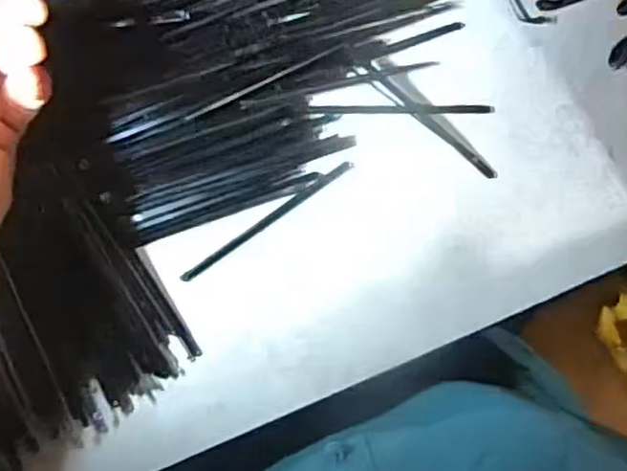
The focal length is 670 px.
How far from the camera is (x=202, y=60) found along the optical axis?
327 mm

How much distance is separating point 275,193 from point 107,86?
0.094m

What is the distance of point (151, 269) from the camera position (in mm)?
330

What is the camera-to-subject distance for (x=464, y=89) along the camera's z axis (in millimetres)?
339

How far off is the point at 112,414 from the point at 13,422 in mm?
44

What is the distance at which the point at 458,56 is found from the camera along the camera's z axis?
13.39 inches

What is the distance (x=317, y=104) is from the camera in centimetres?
33.5

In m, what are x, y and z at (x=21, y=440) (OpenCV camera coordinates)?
(-0.137, 0.096, 0.322)

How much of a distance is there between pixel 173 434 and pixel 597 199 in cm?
24.4

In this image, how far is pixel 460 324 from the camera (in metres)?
0.337

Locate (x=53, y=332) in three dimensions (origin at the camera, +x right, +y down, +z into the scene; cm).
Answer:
(-12.2, 4.6, 32.1)

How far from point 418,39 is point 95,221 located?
0.602ft

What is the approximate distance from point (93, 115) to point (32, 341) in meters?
0.109

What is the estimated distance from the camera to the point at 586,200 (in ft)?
1.104

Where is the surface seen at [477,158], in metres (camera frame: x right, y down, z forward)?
(0.083, -0.039, 0.336)

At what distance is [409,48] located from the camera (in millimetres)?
339

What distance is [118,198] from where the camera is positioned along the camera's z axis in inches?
13.02

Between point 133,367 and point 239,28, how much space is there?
0.172 metres
